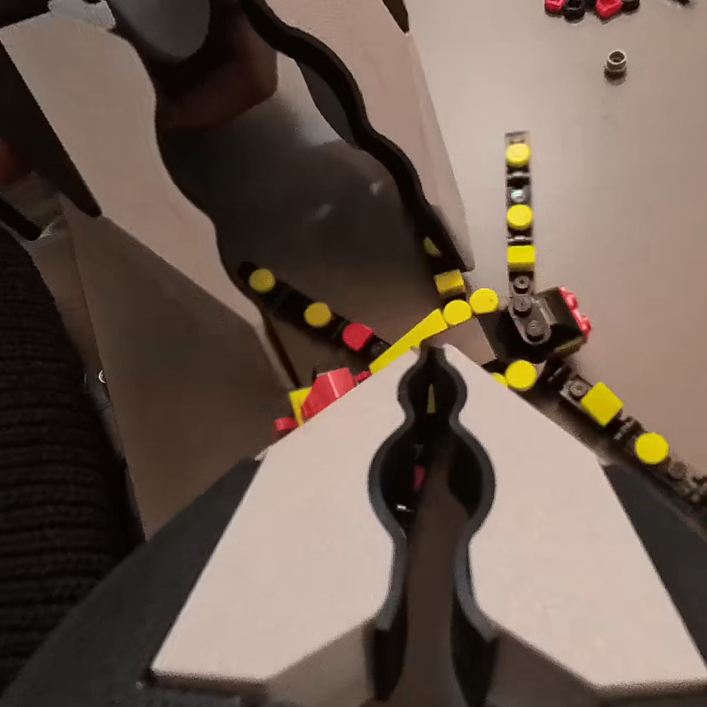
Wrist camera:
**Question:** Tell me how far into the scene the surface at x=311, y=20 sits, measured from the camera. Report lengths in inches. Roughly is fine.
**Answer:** 6 in.

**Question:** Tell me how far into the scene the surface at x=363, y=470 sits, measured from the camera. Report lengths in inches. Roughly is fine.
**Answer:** 4 in.

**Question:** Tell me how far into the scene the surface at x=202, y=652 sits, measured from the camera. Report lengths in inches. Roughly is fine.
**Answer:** 3 in.

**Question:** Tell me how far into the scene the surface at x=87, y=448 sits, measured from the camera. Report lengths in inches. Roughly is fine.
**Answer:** 8 in.

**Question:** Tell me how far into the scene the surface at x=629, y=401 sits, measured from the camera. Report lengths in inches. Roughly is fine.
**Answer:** 6 in.

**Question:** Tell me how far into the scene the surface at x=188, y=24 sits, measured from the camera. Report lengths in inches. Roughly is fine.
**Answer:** 7 in.

